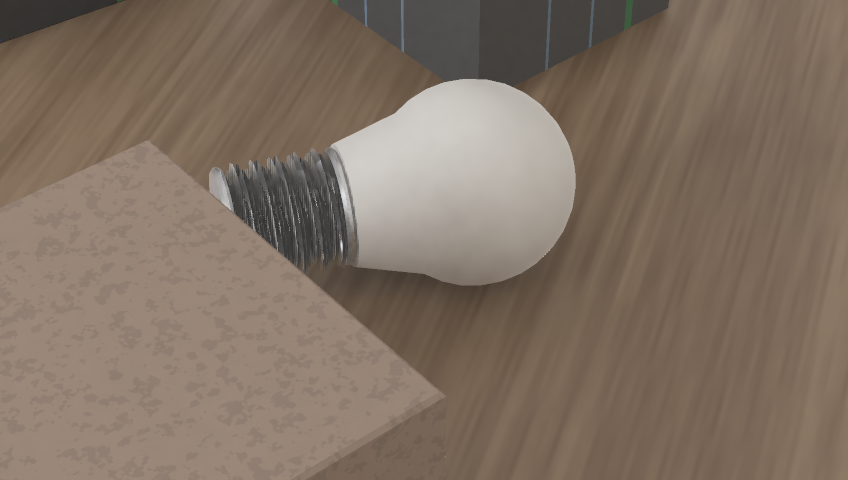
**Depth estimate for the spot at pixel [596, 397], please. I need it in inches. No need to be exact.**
15

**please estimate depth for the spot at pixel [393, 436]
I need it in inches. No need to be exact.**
11

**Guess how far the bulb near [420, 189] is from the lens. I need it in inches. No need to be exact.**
15

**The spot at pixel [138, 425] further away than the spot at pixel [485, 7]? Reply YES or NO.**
NO

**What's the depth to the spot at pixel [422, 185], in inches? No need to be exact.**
15

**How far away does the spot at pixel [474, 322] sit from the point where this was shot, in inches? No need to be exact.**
16

